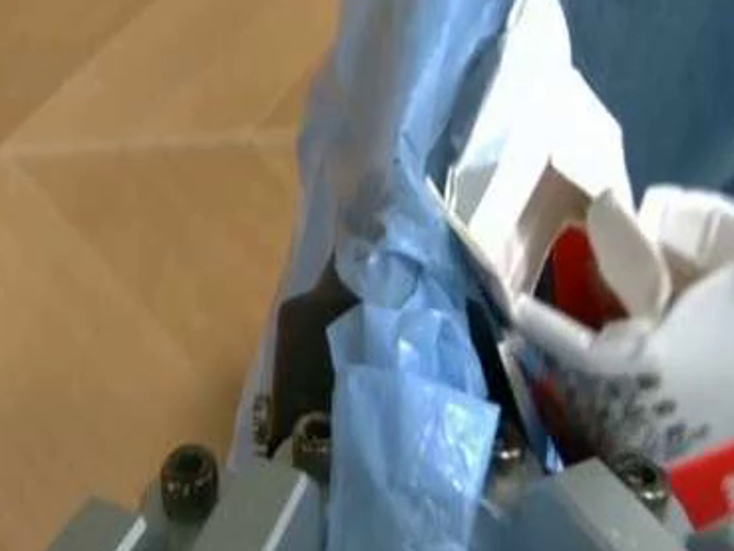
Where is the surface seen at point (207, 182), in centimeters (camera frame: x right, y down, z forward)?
(-13.1, -5.7, 52.0)

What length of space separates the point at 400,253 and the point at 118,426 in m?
0.386

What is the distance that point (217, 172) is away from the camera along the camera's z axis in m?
0.524

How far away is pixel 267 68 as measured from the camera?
1.870 ft

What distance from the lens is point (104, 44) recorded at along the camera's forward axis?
56.4 cm

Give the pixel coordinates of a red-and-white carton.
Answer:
(679, 376)

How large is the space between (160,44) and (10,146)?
14.4 cm

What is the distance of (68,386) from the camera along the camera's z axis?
0.444m

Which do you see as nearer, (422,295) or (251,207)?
(422,295)

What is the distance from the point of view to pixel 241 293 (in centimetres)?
48.5

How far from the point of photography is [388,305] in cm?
10.3

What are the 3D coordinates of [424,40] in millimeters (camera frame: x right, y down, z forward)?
(10, -30, 112)

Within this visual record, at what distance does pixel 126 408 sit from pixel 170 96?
0.215 m

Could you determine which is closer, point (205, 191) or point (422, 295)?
point (422, 295)

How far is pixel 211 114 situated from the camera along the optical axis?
0.546 metres

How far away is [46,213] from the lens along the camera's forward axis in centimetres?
49.4

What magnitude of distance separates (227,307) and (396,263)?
0.391 m
